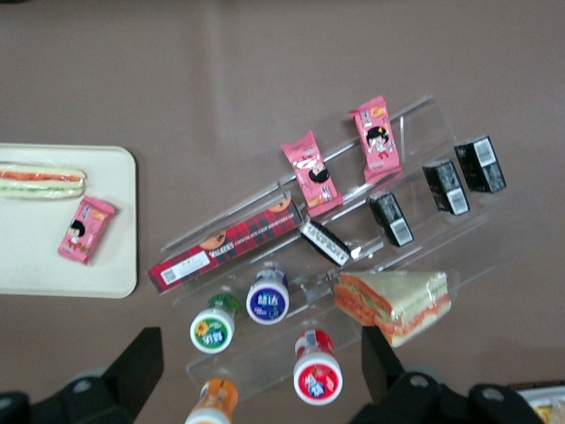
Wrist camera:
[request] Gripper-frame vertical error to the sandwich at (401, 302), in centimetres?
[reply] Down 6.5 centimetres
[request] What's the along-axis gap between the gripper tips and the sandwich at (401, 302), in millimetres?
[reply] Roughly 190 millimetres
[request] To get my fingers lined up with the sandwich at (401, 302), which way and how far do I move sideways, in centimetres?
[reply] Right 12.8 centimetres
